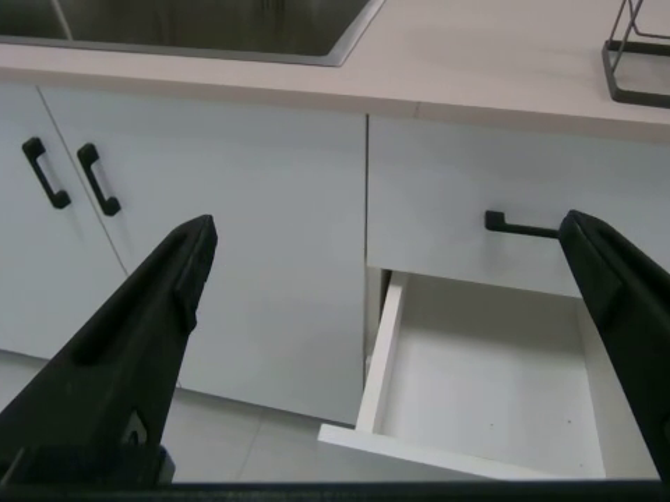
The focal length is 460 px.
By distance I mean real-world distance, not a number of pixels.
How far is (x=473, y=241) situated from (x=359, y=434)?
0.829 ft

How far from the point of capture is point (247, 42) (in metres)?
0.894

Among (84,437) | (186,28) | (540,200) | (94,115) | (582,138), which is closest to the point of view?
(84,437)

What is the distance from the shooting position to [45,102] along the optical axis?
1.846 feet

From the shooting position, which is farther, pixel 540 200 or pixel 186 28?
pixel 186 28

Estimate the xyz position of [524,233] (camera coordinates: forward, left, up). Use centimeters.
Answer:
(48.6, -20.4, 1.9)

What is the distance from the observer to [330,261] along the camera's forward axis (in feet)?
2.000

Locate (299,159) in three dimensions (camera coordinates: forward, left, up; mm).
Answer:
(520, 40, 102)

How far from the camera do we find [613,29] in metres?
0.551

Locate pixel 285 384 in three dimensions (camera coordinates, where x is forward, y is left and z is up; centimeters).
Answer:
(83.3, 8.9, -24.2)

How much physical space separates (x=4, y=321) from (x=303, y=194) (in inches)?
29.82

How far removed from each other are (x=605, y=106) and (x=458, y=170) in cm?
14.6

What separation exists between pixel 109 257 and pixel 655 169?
72.4cm

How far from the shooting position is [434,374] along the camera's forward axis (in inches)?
26.71

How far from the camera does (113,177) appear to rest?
1.999ft

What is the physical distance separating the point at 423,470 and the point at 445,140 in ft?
1.057

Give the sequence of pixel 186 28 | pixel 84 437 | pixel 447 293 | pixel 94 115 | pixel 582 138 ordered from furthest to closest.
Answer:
pixel 186 28 > pixel 447 293 > pixel 94 115 > pixel 582 138 > pixel 84 437

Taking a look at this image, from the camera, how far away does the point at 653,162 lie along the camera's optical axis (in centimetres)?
42.4

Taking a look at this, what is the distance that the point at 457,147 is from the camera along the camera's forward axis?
1.522 feet

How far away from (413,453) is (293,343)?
1.164 ft

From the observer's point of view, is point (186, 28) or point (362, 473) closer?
point (362, 473)

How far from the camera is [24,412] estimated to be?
0.072 m

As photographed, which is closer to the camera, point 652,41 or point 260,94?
point 260,94
